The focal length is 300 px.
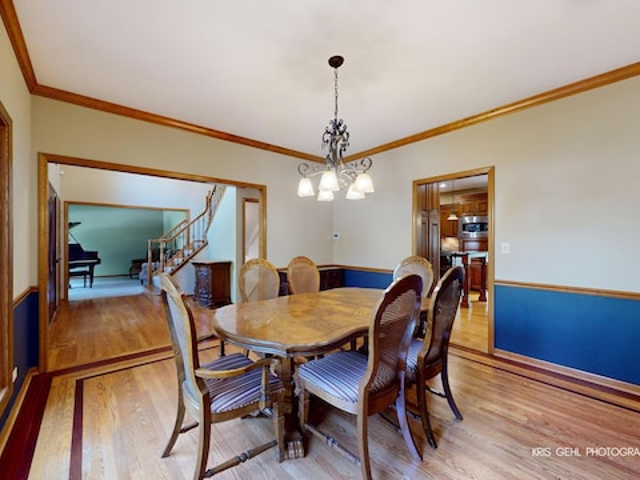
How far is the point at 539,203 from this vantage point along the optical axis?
10.3 ft

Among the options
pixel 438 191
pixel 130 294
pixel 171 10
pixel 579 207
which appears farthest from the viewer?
pixel 130 294

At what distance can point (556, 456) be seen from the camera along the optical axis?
1.87 metres

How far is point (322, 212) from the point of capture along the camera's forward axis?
4.90 m

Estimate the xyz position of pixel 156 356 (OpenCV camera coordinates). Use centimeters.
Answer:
(-170, 120, 294)

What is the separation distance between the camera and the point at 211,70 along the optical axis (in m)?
2.32

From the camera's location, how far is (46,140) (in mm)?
2441

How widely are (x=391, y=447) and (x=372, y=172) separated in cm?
350

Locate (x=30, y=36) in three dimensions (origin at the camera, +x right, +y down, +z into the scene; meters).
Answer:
(-1.96, -1.37, 1.81)

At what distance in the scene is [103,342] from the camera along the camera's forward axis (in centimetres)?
323

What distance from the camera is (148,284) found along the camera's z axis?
271 inches

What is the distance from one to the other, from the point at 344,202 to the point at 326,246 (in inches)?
30.0

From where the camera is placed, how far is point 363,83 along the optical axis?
8.73ft

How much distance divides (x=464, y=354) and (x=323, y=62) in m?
3.16

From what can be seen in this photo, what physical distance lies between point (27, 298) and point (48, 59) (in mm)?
1912

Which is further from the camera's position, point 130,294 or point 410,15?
point 130,294

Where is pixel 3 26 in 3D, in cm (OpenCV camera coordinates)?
(-187, -126, 157)

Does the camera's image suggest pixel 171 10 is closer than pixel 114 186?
Yes

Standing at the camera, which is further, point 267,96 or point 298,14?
point 267,96

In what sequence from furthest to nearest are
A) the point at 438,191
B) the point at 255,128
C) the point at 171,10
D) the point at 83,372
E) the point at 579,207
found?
the point at 438,191
the point at 255,128
the point at 579,207
the point at 83,372
the point at 171,10

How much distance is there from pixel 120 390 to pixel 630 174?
4414mm

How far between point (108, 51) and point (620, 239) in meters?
4.21

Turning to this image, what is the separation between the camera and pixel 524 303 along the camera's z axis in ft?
10.6
